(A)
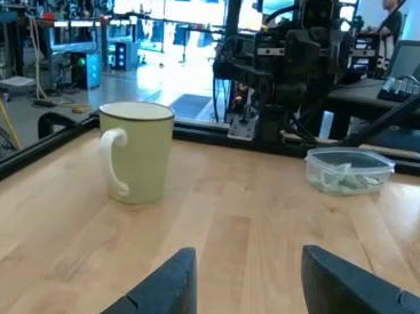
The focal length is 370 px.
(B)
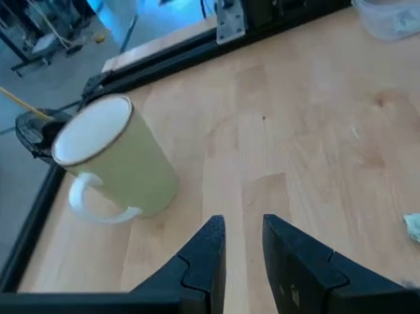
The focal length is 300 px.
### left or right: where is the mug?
Left

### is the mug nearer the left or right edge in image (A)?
Left

